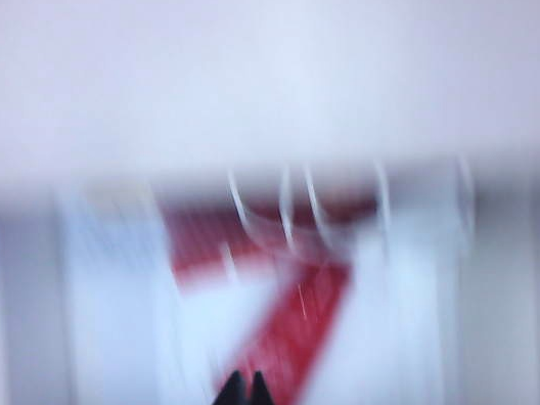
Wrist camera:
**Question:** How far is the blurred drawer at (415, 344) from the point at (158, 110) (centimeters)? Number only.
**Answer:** 23.1

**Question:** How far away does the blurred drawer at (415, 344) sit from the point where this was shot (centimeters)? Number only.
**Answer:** 30.3

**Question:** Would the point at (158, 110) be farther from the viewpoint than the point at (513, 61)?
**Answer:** yes

